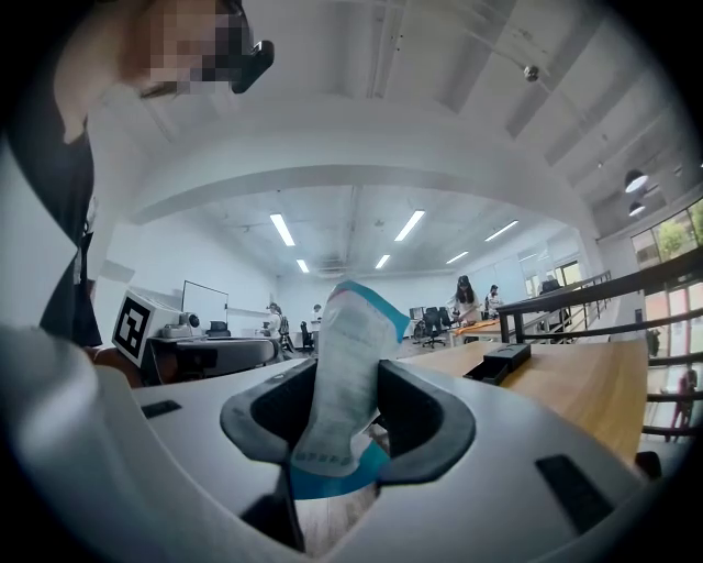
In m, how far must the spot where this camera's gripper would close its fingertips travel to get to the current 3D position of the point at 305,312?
6.807

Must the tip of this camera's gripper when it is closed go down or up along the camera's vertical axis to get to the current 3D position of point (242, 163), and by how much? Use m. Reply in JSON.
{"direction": "up", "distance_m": 1.024}

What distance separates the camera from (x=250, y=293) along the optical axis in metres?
4.679

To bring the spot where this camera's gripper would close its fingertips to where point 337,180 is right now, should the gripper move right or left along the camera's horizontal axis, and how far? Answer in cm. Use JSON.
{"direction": "left", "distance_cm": 10.5}

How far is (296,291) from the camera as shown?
21.953ft

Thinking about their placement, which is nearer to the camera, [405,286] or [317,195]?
[317,195]

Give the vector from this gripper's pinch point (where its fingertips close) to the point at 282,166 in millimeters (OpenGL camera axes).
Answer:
(-514, 920, -966)

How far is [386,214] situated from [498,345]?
12.941 feet

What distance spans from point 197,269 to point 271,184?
2.812m

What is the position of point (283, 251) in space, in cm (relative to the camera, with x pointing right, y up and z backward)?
(-222.7, 95.5, -524.3)

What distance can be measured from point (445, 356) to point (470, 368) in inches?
12.00

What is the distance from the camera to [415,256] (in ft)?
22.653

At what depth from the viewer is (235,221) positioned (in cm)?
335.2

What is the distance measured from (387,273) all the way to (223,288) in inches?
225.09

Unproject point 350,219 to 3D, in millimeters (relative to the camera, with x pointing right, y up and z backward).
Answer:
(-4, 1536, -4058)

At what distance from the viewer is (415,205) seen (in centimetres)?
386.1

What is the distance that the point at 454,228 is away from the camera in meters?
5.042

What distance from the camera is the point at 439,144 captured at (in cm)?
130.1

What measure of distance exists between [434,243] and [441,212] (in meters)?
2.106

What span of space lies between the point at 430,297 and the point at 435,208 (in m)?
3.965

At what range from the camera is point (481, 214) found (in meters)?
4.293

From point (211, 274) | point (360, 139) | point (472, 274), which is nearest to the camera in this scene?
point (360, 139)

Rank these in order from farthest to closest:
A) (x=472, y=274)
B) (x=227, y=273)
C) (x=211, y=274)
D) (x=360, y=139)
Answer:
(x=472, y=274) → (x=227, y=273) → (x=211, y=274) → (x=360, y=139)

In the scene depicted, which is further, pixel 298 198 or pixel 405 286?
pixel 405 286

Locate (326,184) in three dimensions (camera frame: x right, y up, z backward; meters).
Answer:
(-0.206, 0.813, -1.286)

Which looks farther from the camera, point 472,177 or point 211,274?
point 211,274

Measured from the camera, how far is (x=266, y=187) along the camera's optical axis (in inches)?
47.67
